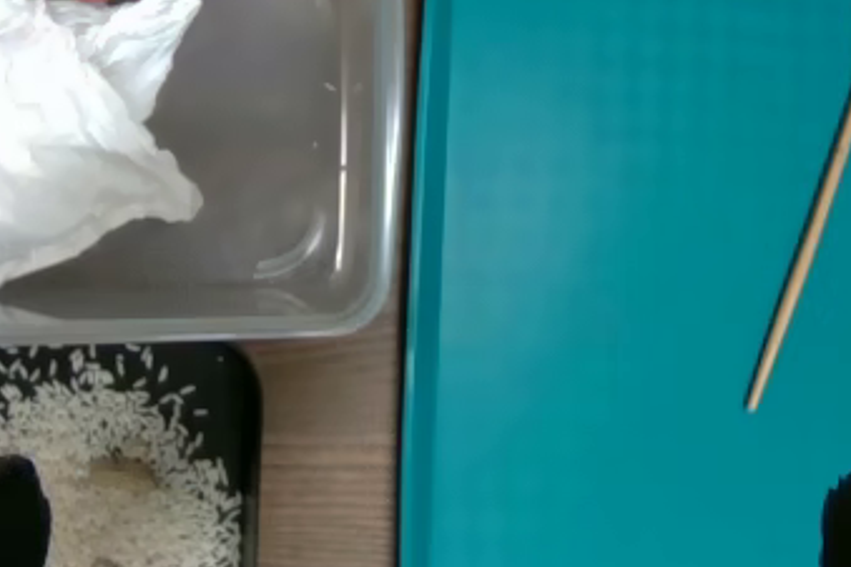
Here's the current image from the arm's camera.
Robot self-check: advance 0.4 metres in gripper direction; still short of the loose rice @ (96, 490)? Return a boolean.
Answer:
False
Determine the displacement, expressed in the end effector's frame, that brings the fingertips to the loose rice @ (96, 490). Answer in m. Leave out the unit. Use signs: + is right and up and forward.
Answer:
-0.149, -0.192, 0.195
